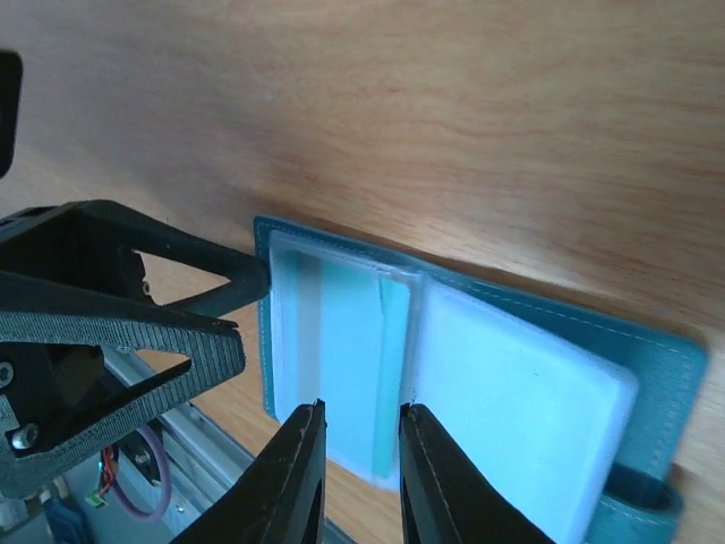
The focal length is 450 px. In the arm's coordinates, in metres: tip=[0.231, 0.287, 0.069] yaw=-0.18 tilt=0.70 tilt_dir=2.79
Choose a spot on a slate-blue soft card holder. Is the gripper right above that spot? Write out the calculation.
Slate-blue soft card holder: at (638, 510)
Spot straight below the gripper: (470, 341)
Gap right in the picture ≈ 0.050 m
Gap up in the picture ≈ -0.036 m
Picture right, in the arm's axes = (cos(yaw), sin(yaw)) = (cos(-0.18), sin(-0.18)) = (0.984, -0.179)
Picture up, in the arm's axes = (-sin(yaw), cos(yaw)) = (0.179, 0.984)
Move = gap right × picture right + gap up × picture up = 0.050 × (0.984, -0.179) + (-0.036) × (0.179, 0.984) = (0.043, -0.044) m
New position = tip + move = (0.231, 0.287) + (0.043, -0.044) = (0.274, 0.243) m
Length of the move = √(0.043² + (-0.044)²) = 0.062 m
Lined up (within 0.02 m)? 0.062 ≥ 0.02, so no
